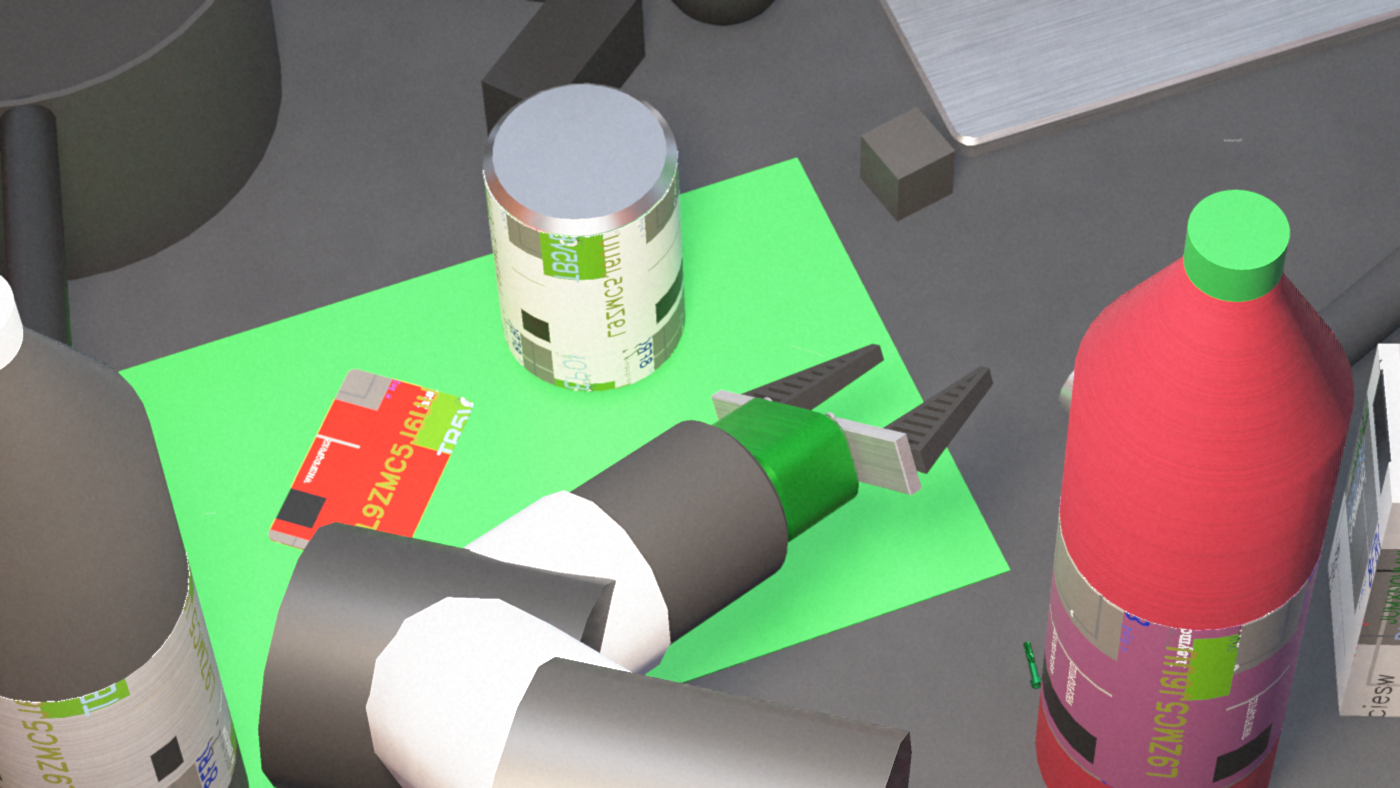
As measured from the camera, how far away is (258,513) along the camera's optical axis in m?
1.348

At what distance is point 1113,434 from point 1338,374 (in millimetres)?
73

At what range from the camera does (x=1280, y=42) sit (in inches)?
57.44

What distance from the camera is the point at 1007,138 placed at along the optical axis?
4.718ft

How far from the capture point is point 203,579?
1331 mm

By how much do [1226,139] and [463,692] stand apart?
1.789ft

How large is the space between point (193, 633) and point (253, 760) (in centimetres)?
13.9

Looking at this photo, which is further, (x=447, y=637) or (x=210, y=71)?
(x=210, y=71)

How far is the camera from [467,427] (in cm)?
136.9

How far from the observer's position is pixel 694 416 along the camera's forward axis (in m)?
1.369

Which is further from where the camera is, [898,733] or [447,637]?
[447,637]

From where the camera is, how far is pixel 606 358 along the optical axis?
4.444ft

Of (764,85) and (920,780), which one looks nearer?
(920,780)

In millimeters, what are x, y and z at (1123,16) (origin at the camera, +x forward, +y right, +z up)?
(1470, 180, 161)

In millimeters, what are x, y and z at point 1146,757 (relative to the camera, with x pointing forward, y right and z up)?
(1199, 155, -126)

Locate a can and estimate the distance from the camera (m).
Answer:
[586,236], 1.290 m

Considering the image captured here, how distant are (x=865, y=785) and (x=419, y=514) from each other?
1.619 feet

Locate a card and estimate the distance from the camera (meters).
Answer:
(373, 459), 1.361 meters

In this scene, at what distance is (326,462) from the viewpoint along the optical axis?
1360 mm
